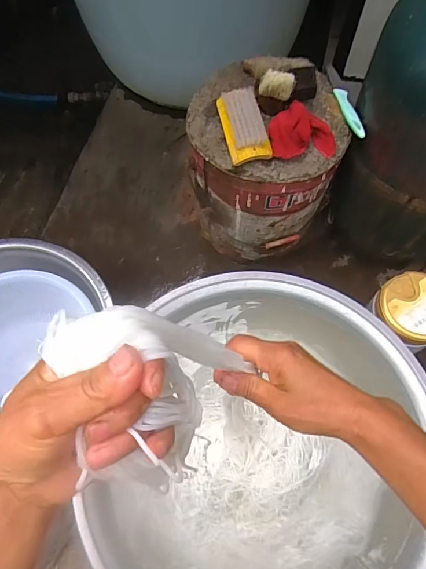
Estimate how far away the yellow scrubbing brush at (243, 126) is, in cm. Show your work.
Edge pixels: (232, 90), (253, 160)
Actual size parallel to the image plane ≈ 11.5 cm
Size in pixels = sqrt((253 - 232)^2 + (160 - 90)^2) = 73 px
Focal length ≈ 420 px
Depth = focal length * actual size / size in pixels = 420 * 11.5 / 73 = 66.2 cm
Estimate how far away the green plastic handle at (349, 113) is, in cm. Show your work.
Edge pixels: (336, 87), (361, 139)
Actual size parallel to the image plane ≈ 9.3 cm
Size in pixels = sqrt((361 - 336)^2 + (139 - 87)^2) = 58 px
Depth = focal length * actual size / size in pixels = 420 * 9.3 / 58 = 67.3 cm
